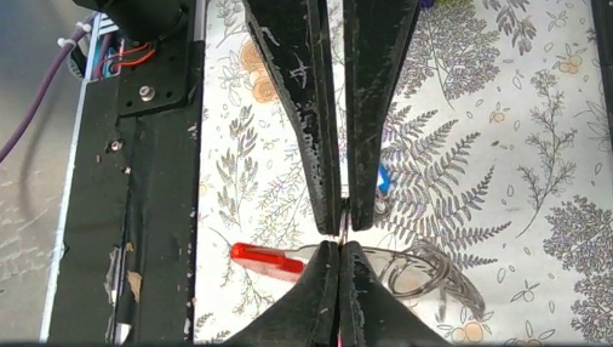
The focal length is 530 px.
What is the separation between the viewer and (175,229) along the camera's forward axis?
0.424 metres

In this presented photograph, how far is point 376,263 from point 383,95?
9.84 inches

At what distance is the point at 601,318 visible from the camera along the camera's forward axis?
11.86 inches

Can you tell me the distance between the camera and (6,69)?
1.881 feet

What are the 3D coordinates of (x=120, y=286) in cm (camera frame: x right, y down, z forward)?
(-14.4, 8.9, 41.6)

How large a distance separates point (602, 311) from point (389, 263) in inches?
5.35

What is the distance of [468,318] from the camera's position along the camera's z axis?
1.071 ft

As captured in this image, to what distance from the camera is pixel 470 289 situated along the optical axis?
1.093 ft

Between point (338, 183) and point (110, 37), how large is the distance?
1.554ft

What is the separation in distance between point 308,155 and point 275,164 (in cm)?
28.5

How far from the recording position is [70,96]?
20.68 inches

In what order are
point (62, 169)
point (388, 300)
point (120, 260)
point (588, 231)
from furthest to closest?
point (62, 169)
point (120, 260)
point (588, 231)
point (388, 300)

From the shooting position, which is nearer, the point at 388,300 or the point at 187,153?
the point at 388,300

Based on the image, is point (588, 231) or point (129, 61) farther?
point (129, 61)

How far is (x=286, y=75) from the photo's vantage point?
12.5 cm

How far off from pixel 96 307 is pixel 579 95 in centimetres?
39.5

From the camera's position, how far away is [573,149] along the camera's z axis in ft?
1.146

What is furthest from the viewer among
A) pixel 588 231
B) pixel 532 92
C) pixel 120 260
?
pixel 120 260

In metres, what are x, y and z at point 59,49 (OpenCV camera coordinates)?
(-0.253, -0.128, 0.561)

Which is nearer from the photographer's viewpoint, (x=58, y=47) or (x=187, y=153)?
(x=187, y=153)

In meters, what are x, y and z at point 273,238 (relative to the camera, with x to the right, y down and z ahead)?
(-0.024, 0.049, 0.394)

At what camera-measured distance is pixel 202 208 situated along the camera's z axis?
42.4 centimetres

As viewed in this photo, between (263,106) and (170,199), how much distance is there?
0.109 metres
